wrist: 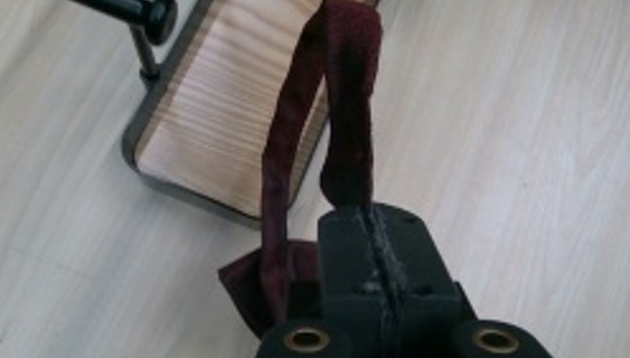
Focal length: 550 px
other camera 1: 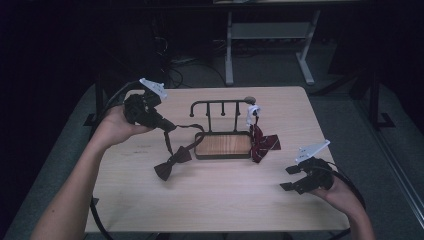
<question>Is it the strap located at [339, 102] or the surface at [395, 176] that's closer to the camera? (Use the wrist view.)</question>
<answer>strap located at [339, 102]</answer>
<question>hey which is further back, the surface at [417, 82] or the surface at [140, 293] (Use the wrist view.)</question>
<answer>surface at [417, 82]</answer>
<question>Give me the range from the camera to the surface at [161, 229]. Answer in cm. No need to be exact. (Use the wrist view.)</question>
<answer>31</answer>
